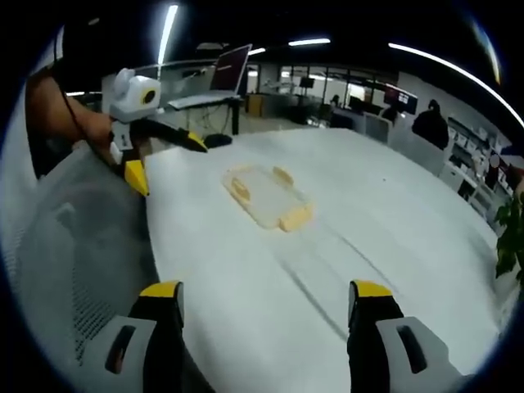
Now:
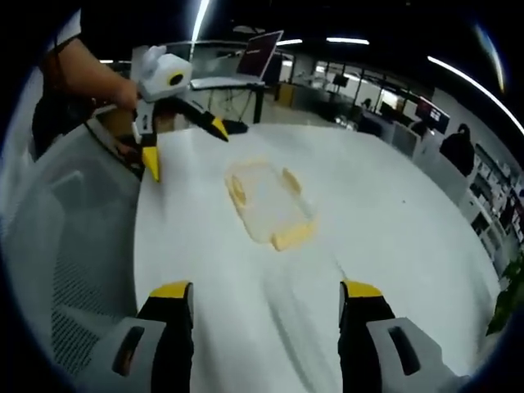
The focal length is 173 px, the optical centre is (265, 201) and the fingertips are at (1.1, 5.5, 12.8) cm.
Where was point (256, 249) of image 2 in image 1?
[266, 234]
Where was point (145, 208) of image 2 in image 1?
[154, 220]
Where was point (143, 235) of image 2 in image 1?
[158, 242]
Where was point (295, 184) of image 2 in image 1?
[287, 178]
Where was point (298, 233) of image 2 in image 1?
[299, 216]
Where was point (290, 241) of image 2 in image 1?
[295, 223]
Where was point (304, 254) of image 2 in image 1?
[309, 231]
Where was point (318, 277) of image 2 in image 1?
[327, 248]
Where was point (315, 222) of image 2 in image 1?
[311, 205]
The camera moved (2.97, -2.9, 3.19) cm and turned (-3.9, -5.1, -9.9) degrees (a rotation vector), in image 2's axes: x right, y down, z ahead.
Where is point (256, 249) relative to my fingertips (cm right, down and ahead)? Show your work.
Same point in image 1: (266, 234)
Lens distortion: small
Without the rotation = (266, 234) rotated by (3.9, 5.1, 9.9) degrees = (277, 223)
Shift in y = 223 − 249 = -26 px
Pixels from centre = 223 − 201 = 22 px
Depth = (focal length × move down − pixels from centre × move ahead) / shift = (173 × (-2.9) − 22 × 3.19) / (-26) = (-501.7 − 70.18) / (-26) = -571.88 / (-26) = 22.0 cm
Right of the camera ≈ -1.1 cm
Down from the camera ≈ 6.3 cm
From the fingertips = (right, down, depth) − fingertips = (-1.1, 6.3, 22.0) − (1.1, 5.5, 12.8) = (-2.2, 0.8, 9.2) cm
Would closing now pinch that exact spot? no
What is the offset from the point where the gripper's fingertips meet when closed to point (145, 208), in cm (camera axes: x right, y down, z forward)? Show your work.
Same point in image 1: (154, 220)
Lens distortion: too large to triangulate
Depth ≈ 22.8 cm
Right of the camera ≈ -19.1 cm
Down from the camera ≈ 1.1 cm
From the fingertips = (right, down, depth) − fingertips = (-19.1, 1.1, 22.8) − (1.1, 5.5, 12.8) = (-20.2, -4.4, 10.0) cm
Would closing now pinch that exact spot? no
